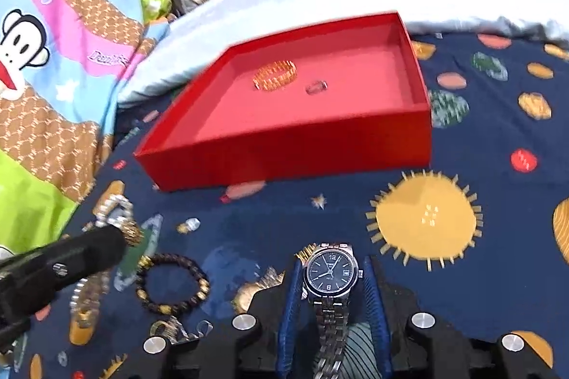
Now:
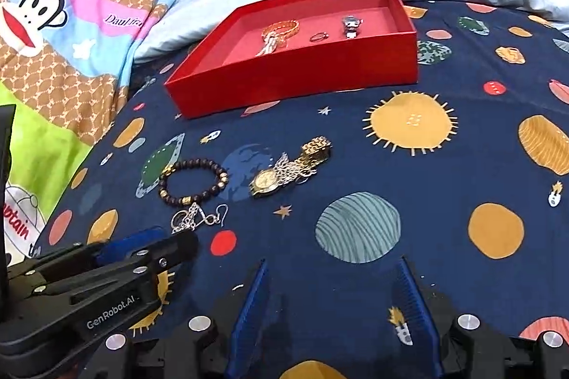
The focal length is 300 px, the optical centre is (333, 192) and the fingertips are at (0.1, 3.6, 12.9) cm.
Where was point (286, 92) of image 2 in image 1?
[274, 174]
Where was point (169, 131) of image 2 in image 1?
[148, 203]
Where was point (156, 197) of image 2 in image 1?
[135, 296]
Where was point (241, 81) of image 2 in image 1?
[220, 157]
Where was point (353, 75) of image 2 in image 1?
[355, 156]
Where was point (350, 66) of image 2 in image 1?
[350, 144]
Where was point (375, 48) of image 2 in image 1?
[381, 123]
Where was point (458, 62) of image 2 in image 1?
[479, 123]
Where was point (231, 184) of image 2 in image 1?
[213, 295]
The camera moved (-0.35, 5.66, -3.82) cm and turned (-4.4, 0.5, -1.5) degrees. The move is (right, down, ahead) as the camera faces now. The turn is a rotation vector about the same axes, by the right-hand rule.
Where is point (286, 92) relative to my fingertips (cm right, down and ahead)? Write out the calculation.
Same point in image 1: (274, 174)
Lens distortion: too large to triangulate
Estimated depth ≈ 25.6 cm
Right of the camera ≈ -4.2 cm
Down from the camera ≈ -9.0 cm
Offset = (right, down, depth) − fingertips = (-4.2, -9.0, 25.6) − (0.1, 3.6, 12.9) = (-4.3, -12.6, 12.7) cm
Between the fingers? no
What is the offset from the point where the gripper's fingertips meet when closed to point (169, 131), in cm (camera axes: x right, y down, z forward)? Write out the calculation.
Same point in image 1: (148, 203)
Lens distortion: too large to triangulate
Estimated depth ≈ 28.6 cm
Right of the camera ≈ -17.8 cm
Down from the camera ≈ -6.7 cm
Offset = (right, down, depth) − fingertips = (-17.8, -6.7, 28.6) − (0.1, 3.6, 12.9) = (-17.9, -10.3, 15.7) cm
Between the fingers? no
